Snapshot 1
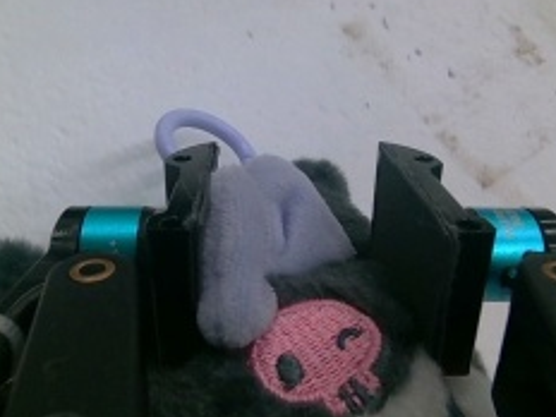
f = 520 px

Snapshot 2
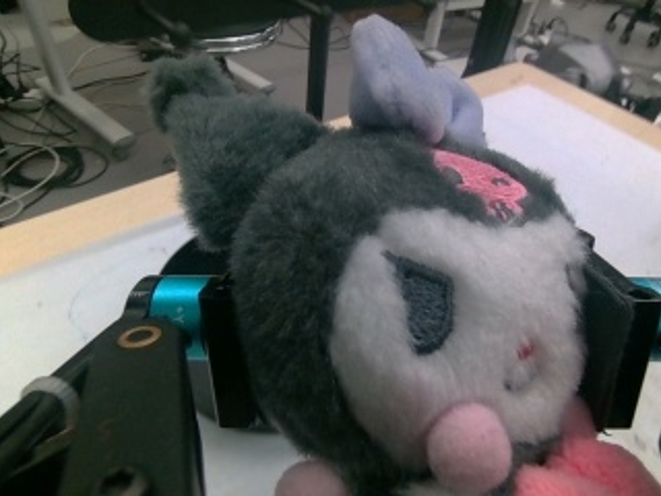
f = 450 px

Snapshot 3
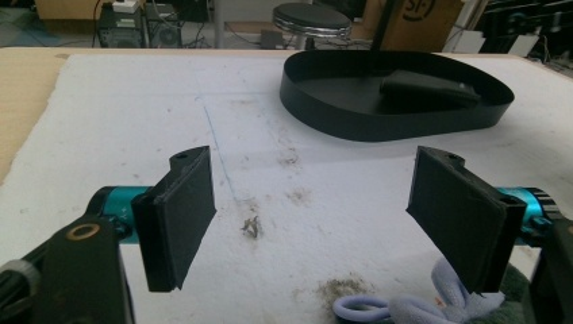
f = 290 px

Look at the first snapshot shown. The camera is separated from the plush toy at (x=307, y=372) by 8.7cm.
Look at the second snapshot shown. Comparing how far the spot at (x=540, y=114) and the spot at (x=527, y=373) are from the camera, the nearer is the spot at (x=527, y=373).
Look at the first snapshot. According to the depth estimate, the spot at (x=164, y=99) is 15.0cm from the camera.
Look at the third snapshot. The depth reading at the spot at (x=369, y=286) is 16.7cm.
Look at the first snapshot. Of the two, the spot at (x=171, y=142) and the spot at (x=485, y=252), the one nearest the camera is the spot at (x=485, y=252).
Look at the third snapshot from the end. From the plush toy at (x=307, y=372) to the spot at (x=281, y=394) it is 0.6cm.
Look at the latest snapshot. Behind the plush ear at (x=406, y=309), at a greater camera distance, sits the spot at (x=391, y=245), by 6.4cm.
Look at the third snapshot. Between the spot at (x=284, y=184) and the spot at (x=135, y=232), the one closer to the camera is the spot at (x=135, y=232).
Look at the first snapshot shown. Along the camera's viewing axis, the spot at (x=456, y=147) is 17.4cm out.
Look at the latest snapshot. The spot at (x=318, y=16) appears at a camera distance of 113.1cm.
